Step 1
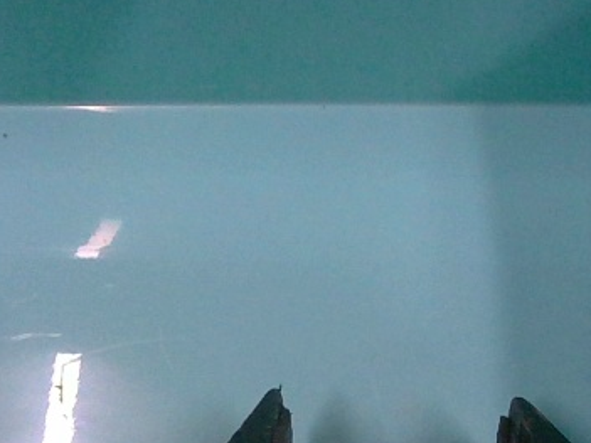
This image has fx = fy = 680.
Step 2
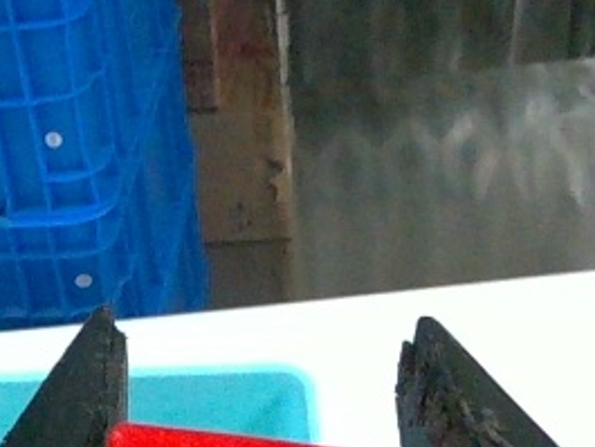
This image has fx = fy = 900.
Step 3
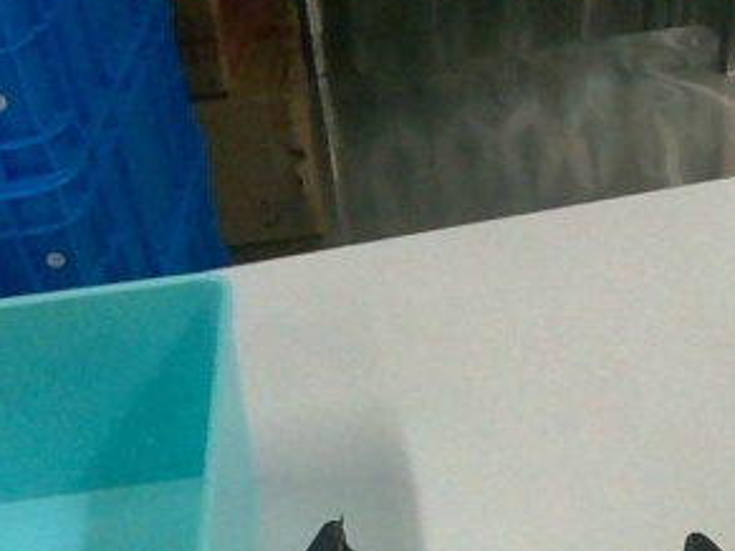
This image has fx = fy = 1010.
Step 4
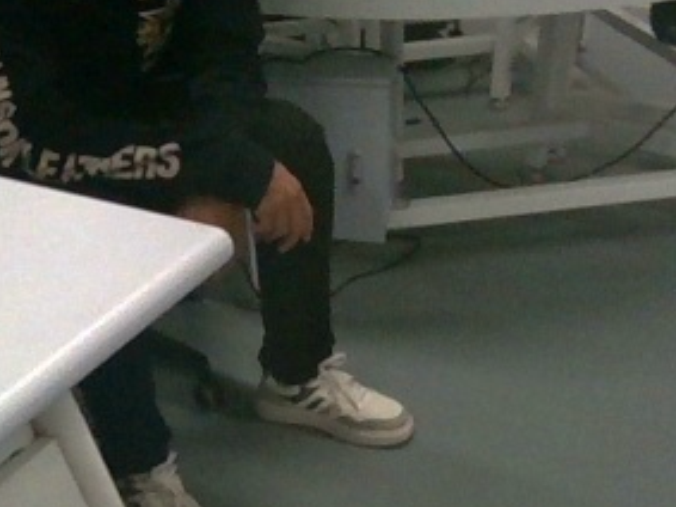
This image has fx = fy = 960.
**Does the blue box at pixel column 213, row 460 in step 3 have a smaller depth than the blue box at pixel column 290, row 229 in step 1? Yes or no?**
no

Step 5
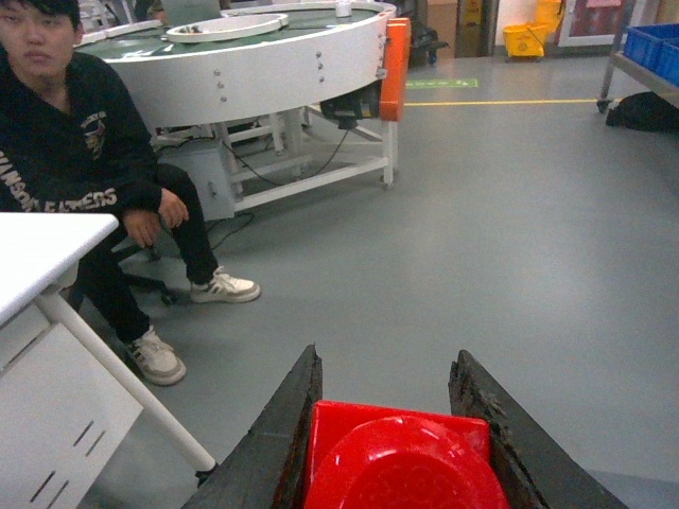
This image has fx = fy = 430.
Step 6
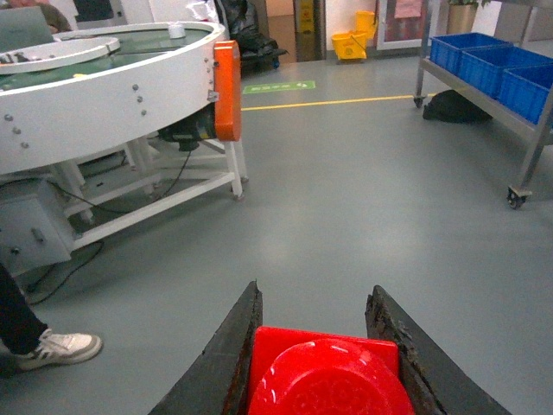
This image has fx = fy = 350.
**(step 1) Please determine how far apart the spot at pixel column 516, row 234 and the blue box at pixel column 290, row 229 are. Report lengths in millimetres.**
about 42 millimetres

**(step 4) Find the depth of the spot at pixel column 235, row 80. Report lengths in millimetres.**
about 1342 millimetres

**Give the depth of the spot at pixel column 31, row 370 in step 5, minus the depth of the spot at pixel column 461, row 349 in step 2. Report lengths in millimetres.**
612 millimetres

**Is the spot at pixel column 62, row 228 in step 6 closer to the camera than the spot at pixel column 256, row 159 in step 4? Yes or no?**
no

